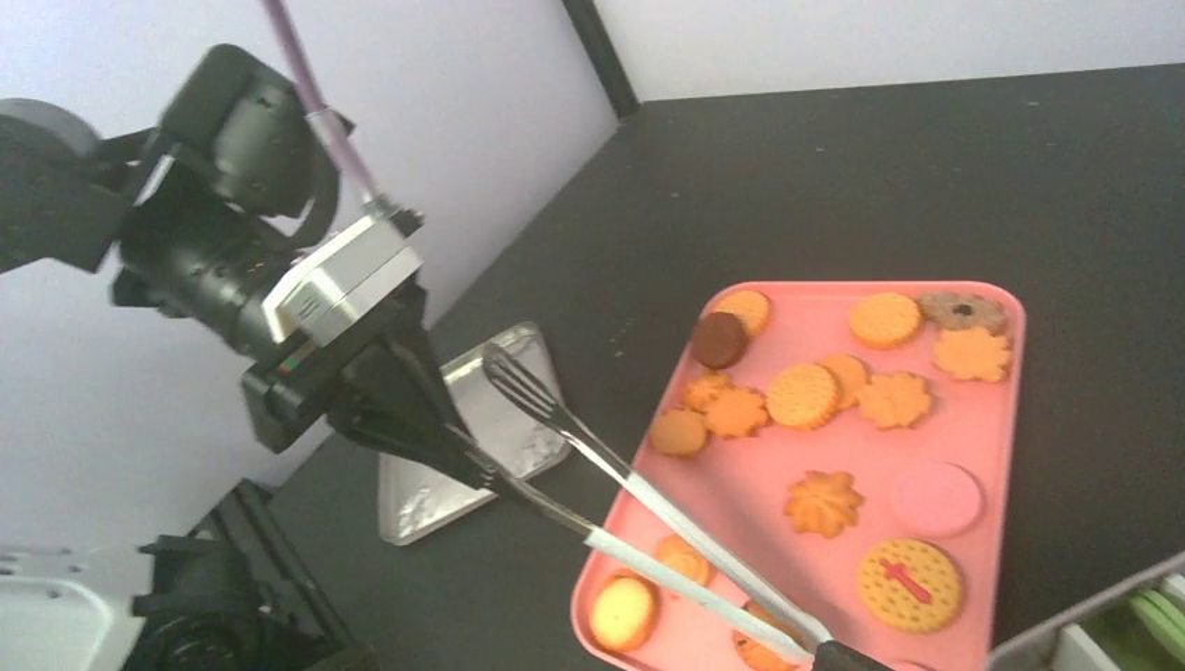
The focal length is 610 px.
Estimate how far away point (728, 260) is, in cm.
55.0
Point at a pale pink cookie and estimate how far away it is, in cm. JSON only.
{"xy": [935, 499], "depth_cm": 32.6}
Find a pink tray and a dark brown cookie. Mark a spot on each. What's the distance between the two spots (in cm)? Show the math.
Pink tray: at (725, 485), depth ~ 39.7 cm
Dark brown cookie: at (717, 336), depth ~ 45.9 cm
Offset across the image ~ 9.9 cm
Depth offset = 45.9 - 39.7 = 6.2 cm
Total distance = sqrt(offset across the image**2 + depth offset**2) = sqrt(9.9**2 + 6.2**2) = 11.7 cm
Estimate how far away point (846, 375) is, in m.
0.400
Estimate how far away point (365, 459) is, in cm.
60.6
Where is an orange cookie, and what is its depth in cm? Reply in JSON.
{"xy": [886, 315], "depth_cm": 41.6}
